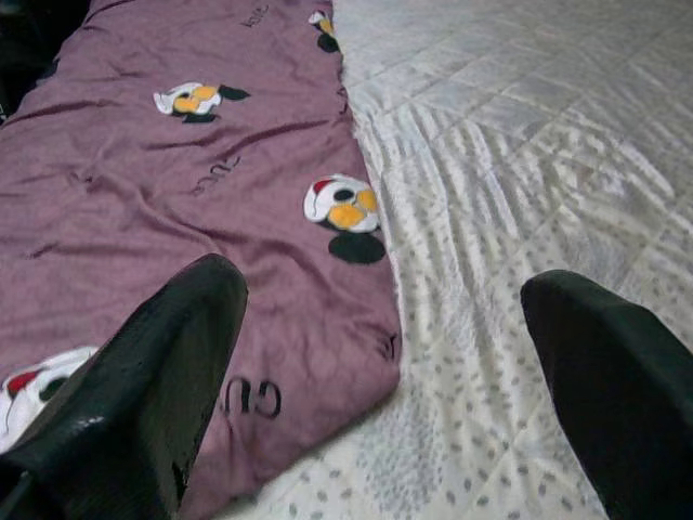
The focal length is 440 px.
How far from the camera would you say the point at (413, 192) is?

about 533 mm

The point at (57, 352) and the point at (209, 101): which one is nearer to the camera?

the point at (57, 352)

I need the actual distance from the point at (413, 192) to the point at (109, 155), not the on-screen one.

about 372 mm

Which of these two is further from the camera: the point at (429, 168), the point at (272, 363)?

the point at (429, 168)

